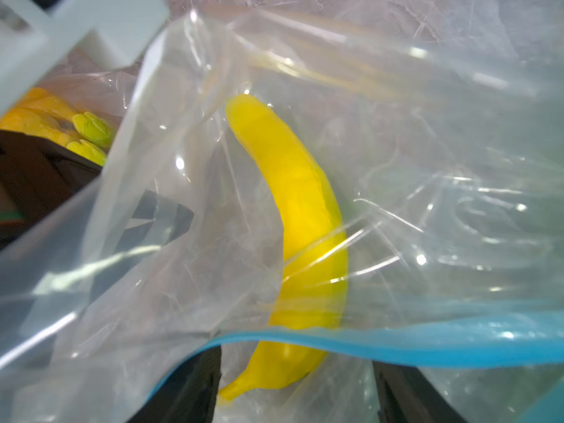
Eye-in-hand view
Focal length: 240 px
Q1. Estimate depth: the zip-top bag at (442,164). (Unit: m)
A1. 0.137 metres

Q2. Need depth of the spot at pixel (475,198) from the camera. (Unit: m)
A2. 0.125 metres

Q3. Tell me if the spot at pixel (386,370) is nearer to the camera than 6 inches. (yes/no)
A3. yes

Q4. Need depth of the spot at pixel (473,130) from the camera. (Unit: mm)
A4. 137 millimetres

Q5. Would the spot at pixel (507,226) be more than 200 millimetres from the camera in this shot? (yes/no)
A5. no

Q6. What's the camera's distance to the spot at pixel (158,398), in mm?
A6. 66 millimetres

